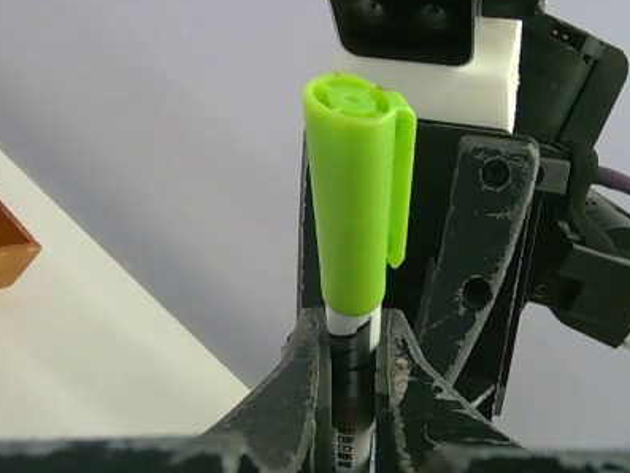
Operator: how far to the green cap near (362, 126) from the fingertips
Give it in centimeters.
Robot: Around 8.0 centimeters
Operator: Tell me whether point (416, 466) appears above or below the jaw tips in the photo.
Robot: Below
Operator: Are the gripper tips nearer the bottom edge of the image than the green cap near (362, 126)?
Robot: Yes
